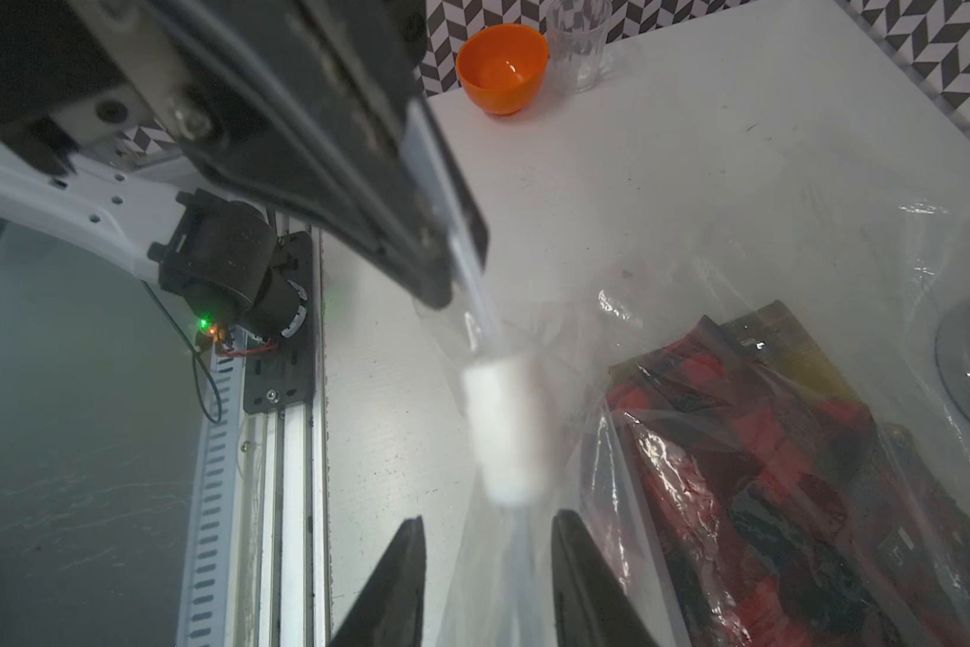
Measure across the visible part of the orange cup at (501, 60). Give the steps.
Physical size ≈ 11.2 cm
Edge pixels: (488, 112), (512, 23)
Size in pixels = √((512 - 488)² + (112 - 23)²) = 92 px
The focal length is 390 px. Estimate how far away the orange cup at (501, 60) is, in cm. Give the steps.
Depth = focal length × physical size / size in pixels = 390 × 11.2 / 92 = 47.5 cm
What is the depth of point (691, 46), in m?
0.537
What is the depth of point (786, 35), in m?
0.523
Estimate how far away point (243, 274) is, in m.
0.319
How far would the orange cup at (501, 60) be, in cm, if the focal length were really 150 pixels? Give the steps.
Depth = focal length × physical size / size in pixels = 150 × 11.2 / 92 = 18.3 cm
